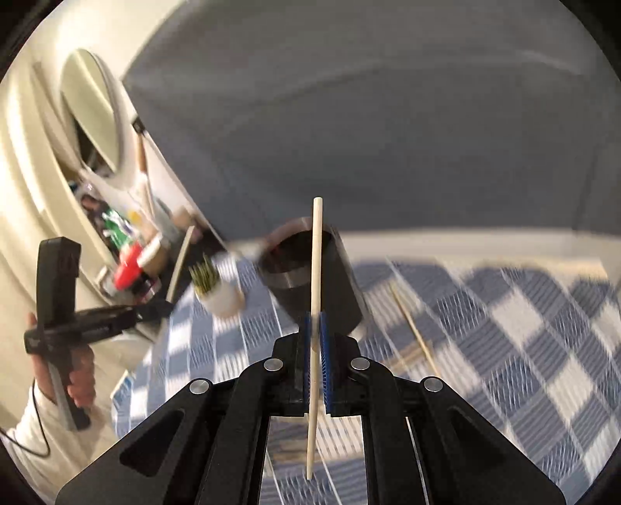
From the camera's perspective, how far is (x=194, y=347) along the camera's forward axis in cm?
44.0

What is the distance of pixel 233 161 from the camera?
451 mm

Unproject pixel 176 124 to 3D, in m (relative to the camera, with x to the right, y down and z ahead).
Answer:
(-0.304, -0.307, 0.420)

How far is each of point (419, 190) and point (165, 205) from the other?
75.1cm

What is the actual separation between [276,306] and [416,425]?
395mm

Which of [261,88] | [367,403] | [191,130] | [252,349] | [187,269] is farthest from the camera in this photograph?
[187,269]

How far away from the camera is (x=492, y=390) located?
0.194 meters

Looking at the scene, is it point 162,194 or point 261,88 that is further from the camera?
point 162,194

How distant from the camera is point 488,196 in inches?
11.91

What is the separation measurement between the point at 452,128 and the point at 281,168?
0.307 metres

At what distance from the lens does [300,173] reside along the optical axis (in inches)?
16.64

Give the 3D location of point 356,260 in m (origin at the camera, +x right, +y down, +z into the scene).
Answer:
(0.090, 0.003, 0.446)

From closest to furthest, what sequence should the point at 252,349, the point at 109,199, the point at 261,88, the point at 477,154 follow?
the point at 477,154, the point at 261,88, the point at 252,349, the point at 109,199

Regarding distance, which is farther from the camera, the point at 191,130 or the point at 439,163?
the point at 191,130

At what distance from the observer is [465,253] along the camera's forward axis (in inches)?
13.98

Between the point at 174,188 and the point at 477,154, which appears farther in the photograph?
the point at 174,188

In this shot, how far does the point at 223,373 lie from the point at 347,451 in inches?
9.97

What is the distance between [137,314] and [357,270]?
0.354 metres

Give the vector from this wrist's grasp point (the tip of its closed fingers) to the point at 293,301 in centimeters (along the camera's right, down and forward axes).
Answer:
(-1.9, 1.0, 12.9)

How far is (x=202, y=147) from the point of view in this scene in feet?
1.477

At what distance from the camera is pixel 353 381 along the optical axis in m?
0.075

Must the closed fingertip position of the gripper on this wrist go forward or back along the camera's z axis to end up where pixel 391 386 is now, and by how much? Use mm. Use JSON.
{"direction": "back", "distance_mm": 61}

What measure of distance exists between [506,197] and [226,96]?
1.692ft

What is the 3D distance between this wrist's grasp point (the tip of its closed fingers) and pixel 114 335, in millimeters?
176

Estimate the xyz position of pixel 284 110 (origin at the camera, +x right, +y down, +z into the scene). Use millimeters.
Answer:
(-40, -241, 333)

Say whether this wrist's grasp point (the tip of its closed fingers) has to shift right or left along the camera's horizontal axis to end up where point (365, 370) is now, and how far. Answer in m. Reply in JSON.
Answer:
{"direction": "right", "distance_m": 0.019}

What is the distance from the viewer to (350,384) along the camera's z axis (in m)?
0.073
